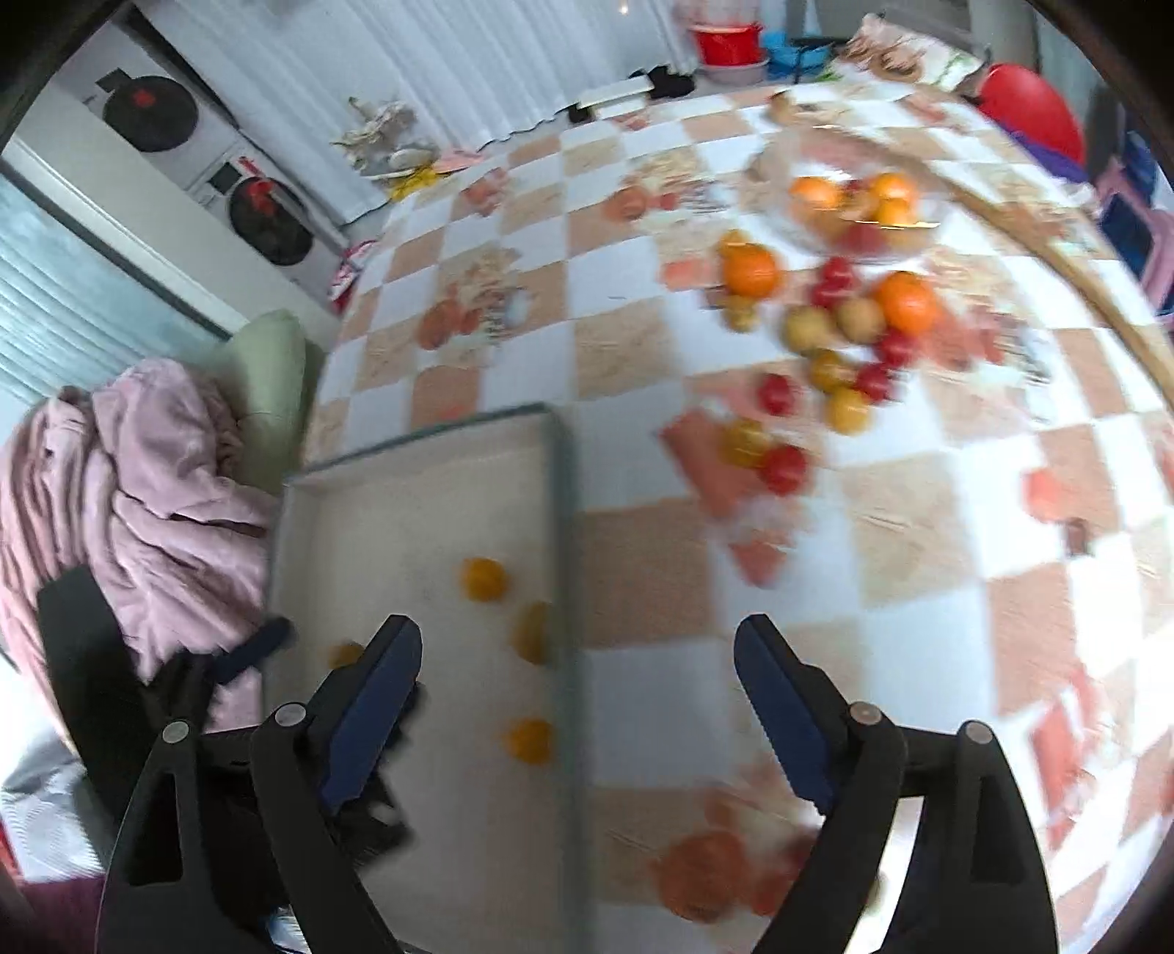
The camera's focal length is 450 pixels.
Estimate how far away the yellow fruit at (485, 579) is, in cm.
22.0
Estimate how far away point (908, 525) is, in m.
0.162
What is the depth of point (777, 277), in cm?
20.6
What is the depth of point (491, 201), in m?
0.374
